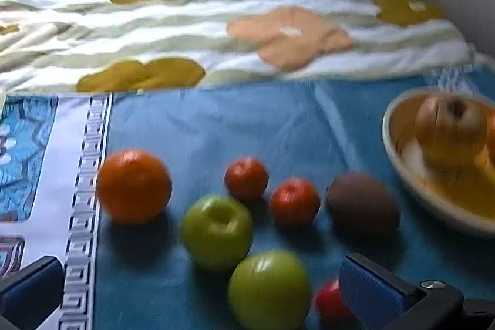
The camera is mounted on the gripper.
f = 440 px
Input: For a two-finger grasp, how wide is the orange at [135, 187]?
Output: roughly 5.9 cm
